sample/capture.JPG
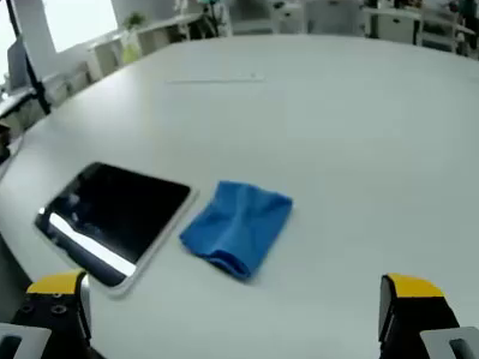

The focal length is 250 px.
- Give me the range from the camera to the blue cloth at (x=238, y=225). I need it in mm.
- approx. 235 mm
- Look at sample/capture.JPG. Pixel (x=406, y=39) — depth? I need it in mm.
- approx. 1978 mm
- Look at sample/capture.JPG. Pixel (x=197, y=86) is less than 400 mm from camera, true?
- no
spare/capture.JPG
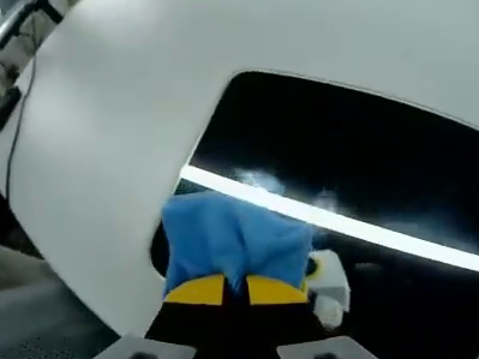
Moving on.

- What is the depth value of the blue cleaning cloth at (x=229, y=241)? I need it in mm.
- approx. 115 mm
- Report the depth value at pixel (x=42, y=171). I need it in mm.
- approx. 223 mm
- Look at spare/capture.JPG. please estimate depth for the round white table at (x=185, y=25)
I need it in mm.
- approx. 238 mm
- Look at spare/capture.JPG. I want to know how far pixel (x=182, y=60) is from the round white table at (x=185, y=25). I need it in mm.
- approx. 62 mm
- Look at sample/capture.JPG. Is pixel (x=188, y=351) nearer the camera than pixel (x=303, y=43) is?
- yes
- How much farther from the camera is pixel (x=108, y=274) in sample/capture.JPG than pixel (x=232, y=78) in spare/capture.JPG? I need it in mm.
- 34 mm
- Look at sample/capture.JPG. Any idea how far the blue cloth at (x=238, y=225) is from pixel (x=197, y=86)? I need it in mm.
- approx. 472 mm
